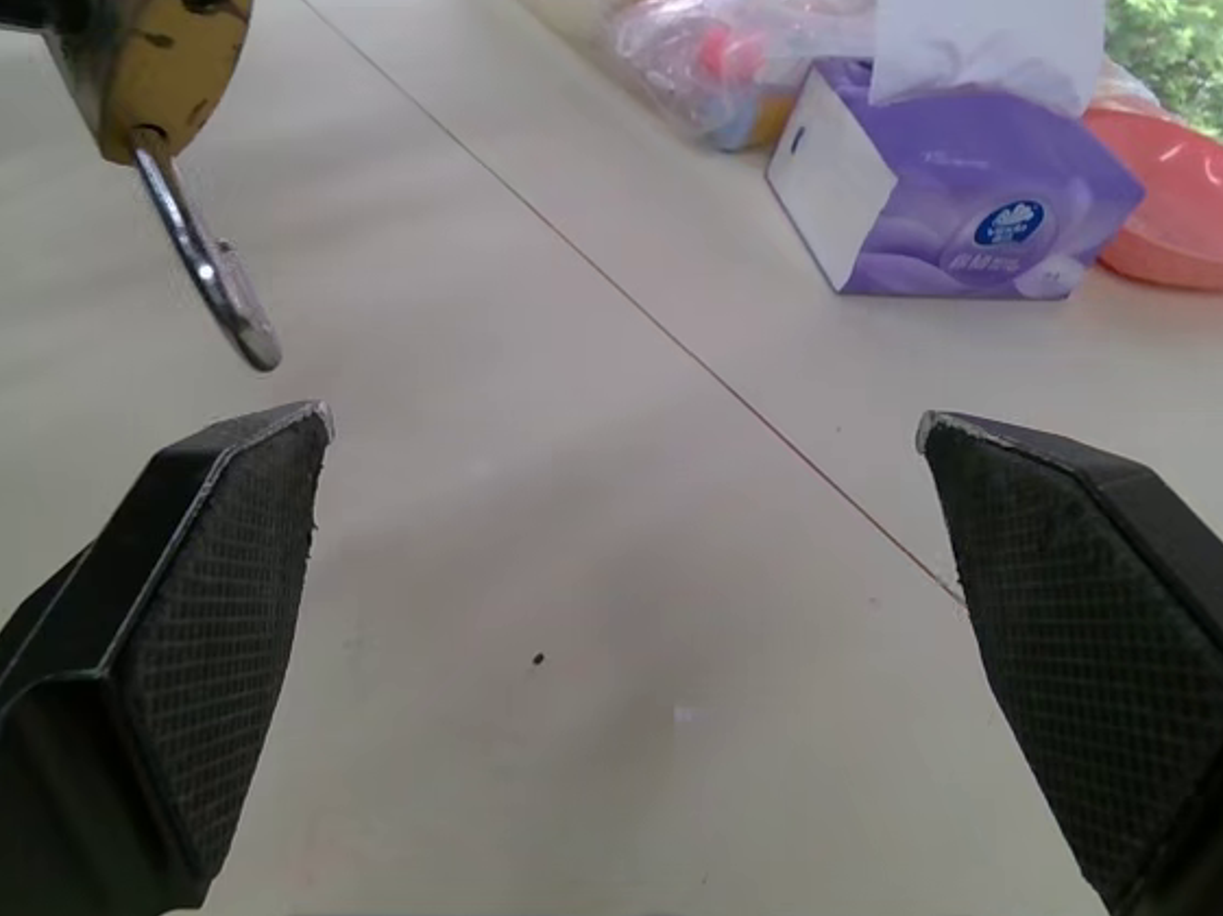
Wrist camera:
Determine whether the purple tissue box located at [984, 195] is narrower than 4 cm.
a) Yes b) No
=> b
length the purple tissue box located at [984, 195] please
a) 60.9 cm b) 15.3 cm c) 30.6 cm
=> b
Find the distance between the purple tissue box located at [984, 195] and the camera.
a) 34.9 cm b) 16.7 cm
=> a
